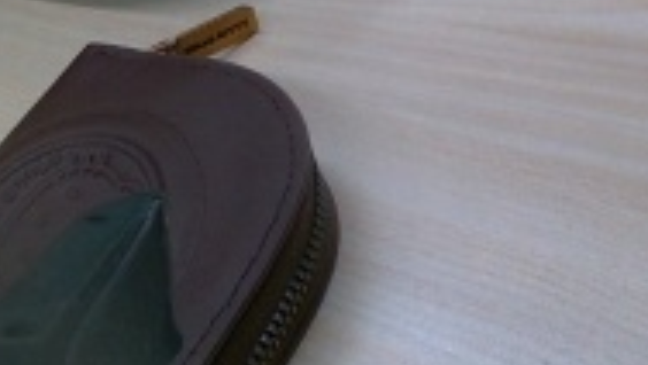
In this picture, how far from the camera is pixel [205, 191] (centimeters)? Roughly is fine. 15 cm
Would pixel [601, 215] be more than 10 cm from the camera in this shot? Yep
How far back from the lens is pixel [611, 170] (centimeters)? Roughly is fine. 16 cm
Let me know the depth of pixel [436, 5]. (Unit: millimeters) 197 mm
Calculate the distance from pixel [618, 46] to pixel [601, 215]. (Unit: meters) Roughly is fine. 0.05 m
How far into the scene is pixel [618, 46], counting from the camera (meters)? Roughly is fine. 0.17 m
